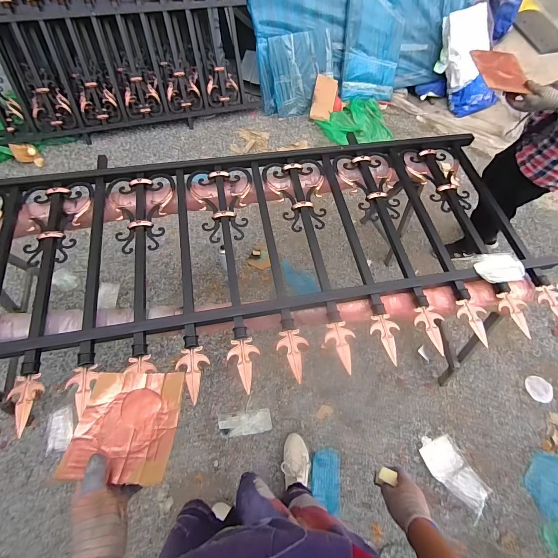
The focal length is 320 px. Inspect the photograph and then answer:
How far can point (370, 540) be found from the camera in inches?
46.24

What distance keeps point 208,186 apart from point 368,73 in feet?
5.83

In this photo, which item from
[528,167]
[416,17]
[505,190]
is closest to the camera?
[528,167]

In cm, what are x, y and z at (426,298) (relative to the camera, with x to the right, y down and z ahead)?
(44.1, 5.8, 96.4)

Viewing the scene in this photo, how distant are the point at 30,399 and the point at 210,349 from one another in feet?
2.38

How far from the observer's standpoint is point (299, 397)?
1365 millimetres

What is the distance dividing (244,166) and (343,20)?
1698 mm

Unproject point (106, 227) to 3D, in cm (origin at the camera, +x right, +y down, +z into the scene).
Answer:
(-92.6, -27.7, 168.6)

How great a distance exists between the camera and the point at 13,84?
177.7cm

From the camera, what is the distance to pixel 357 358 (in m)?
1.46

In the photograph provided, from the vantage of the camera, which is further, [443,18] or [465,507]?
[443,18]

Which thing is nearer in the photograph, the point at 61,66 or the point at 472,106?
the point at 61,66

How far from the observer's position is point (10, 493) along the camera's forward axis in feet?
3.67

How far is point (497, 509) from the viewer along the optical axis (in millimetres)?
1275

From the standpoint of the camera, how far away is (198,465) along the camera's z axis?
1.22 meters

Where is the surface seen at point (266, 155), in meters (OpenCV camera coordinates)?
(-0.047, -0.448, 1.133)

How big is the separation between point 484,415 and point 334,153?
1.28 meters

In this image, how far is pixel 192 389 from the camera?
2.598ft

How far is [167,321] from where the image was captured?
868 mm

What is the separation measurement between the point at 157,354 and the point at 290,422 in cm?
62.6

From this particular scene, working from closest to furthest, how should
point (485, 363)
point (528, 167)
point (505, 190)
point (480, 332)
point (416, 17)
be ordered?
point (480, 332) < point (528, 167) < point (505, 190) < point (485, 363) < point (416, 17)

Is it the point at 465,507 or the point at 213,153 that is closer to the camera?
the point at 465,507

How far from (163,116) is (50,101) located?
63.4 centimetres
